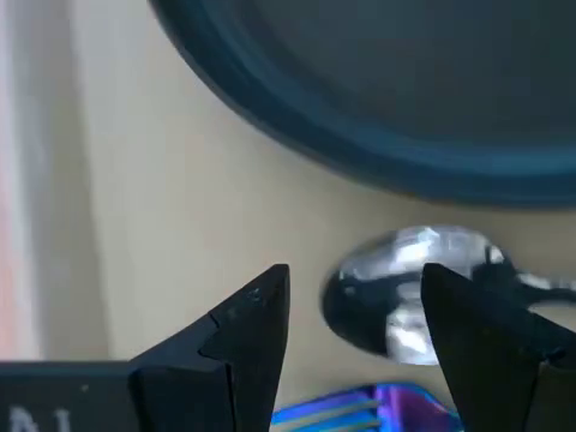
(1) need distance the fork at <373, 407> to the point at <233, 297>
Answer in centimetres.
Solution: 7.7 cm.
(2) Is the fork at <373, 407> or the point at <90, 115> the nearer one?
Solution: The fork at <373, 407>.
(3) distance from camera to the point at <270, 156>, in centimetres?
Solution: 14.9 cm.
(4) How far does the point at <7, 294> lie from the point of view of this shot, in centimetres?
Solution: 18.6 cm.
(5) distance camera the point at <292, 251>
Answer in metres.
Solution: 0.144 m.
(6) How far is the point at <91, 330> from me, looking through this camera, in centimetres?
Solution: 15.8 cm.
